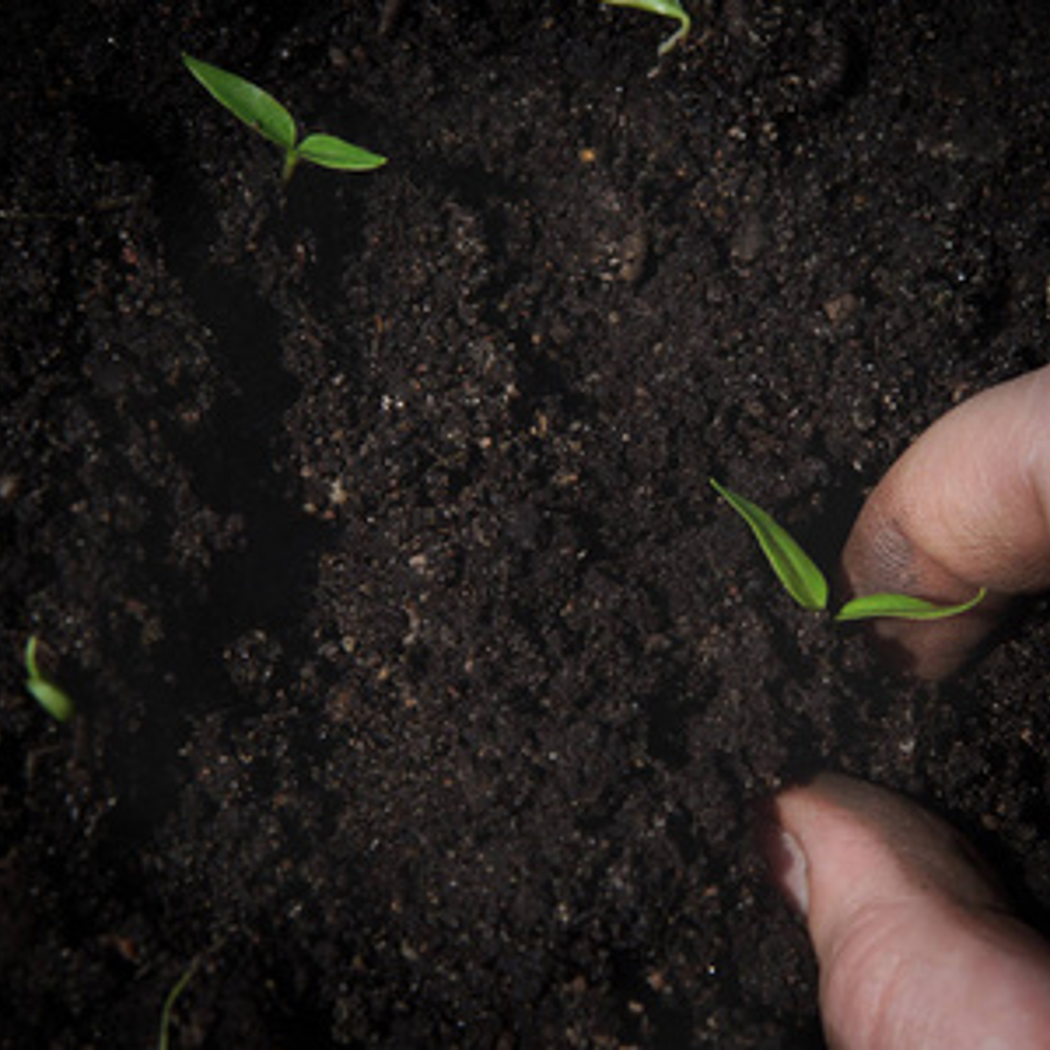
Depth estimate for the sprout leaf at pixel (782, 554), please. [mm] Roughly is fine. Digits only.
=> 111
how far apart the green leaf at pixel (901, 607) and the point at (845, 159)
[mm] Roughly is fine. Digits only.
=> 49
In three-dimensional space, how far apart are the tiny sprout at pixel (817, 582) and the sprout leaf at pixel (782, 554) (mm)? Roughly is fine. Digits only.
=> 4
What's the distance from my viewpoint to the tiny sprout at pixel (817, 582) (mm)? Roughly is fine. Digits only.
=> 112
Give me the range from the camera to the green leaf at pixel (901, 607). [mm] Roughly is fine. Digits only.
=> 110
